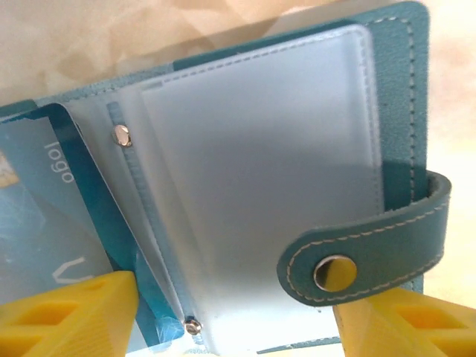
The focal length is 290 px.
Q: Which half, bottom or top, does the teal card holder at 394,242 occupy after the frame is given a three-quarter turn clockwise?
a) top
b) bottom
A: a
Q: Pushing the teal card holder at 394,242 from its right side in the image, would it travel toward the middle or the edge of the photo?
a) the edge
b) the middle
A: b
